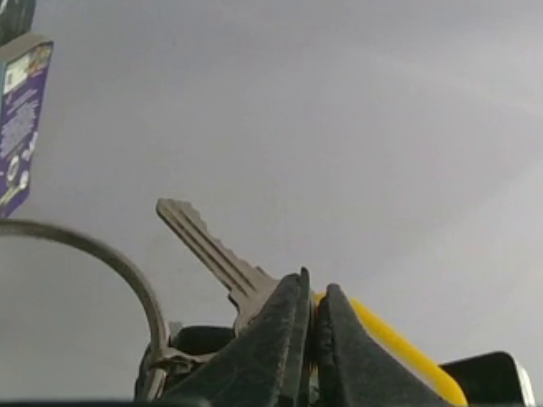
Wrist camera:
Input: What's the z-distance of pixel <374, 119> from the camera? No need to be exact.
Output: 84cm
